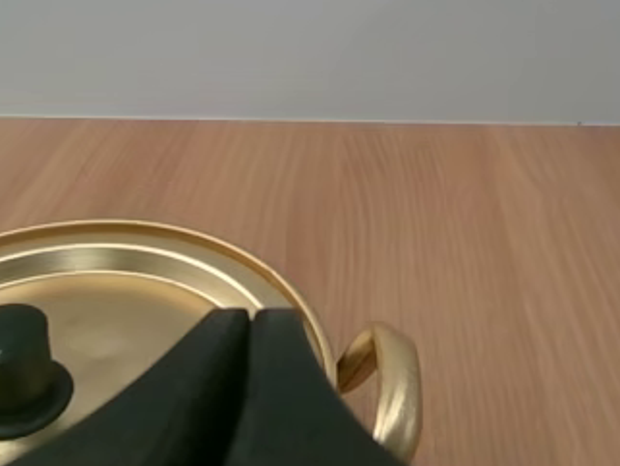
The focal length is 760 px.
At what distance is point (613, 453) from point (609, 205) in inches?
6.62

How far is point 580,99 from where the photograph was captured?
1.560 ft

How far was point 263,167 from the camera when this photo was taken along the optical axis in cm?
45.9

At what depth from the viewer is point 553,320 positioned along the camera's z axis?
0.338 m

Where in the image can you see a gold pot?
[352,356]

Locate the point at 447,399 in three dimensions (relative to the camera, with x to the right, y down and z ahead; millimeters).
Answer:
(54, 65, 304)

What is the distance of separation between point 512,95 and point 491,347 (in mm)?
212

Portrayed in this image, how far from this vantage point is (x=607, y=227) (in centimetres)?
39.3

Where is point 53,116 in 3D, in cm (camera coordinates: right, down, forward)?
(-17.9, -8.1, 52.4)

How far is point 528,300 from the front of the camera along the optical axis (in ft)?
1.148

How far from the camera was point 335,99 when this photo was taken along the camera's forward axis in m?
0.492

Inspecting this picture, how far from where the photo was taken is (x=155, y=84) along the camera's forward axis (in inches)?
19.65

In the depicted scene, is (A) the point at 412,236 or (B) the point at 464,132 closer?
(A) the point at 412,236

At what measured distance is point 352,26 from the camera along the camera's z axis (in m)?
0.460

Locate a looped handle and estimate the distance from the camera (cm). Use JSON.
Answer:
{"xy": [387, 381], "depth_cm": 18.9}

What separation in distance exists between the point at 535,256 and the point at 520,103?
0.144m

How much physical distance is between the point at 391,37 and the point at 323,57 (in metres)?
0.045

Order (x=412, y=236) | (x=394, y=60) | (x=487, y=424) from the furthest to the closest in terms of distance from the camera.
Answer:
(x=394, y=60) > (x=412, y=236) > (x=487, y=424)

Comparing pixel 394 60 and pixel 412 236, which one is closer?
pixel 412 236

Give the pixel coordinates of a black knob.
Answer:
(10, 370)
